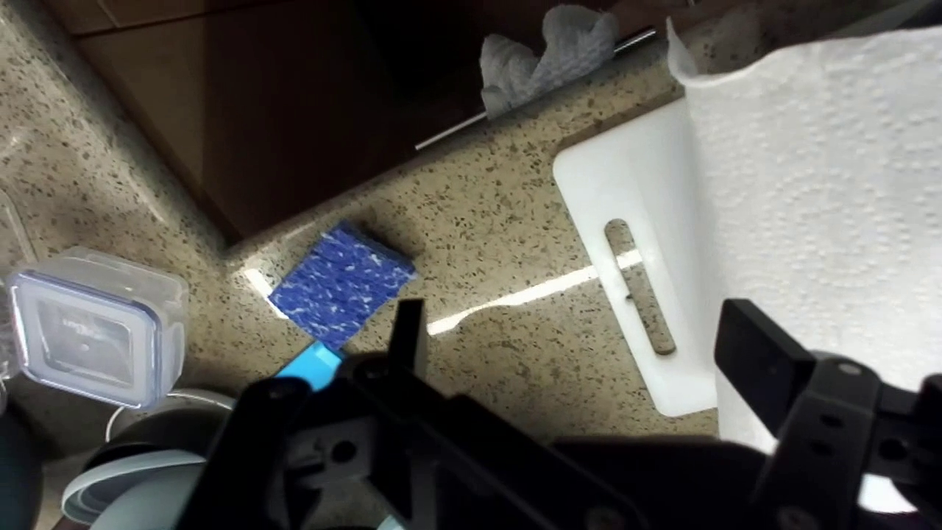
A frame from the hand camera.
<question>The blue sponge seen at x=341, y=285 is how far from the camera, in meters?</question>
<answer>0.396 meters</answer>
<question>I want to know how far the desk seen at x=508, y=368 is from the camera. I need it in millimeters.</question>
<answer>448 millimeters</answer>
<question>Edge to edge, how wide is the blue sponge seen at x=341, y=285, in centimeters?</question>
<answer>6.8 centimeters</answer>
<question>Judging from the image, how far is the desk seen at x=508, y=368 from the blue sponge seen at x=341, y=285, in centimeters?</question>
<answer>15.3 centimeters</answer>
